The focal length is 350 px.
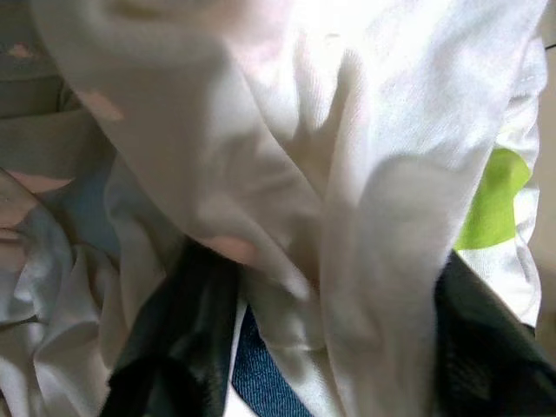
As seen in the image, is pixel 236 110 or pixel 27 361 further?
pixel 27 361

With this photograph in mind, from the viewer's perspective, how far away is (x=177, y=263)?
0.214ft

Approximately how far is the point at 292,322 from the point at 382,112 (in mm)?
50

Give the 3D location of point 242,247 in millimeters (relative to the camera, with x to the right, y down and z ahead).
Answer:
(-7, 8, 68)

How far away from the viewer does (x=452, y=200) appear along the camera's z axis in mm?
74

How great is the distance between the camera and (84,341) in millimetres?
97

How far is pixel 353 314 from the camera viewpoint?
6.9cm

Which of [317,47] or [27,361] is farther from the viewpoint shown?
[27,361]

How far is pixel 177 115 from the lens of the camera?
0.06 metres

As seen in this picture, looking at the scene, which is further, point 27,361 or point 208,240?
point 27,361

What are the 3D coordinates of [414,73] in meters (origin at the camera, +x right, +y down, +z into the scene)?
(0.031, -0.030, 0.080)

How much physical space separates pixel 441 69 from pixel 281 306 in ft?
0.21

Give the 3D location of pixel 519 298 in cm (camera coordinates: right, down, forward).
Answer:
(8.6, 3.3, 12.3)

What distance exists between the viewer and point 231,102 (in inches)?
2.53

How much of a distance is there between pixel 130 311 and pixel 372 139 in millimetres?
73

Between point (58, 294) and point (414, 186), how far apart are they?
0.10 metres

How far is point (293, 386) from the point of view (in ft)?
0.27

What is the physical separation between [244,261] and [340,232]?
20 millimetres

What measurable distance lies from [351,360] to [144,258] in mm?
54

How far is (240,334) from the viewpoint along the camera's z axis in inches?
3.61

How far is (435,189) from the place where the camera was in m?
0.07
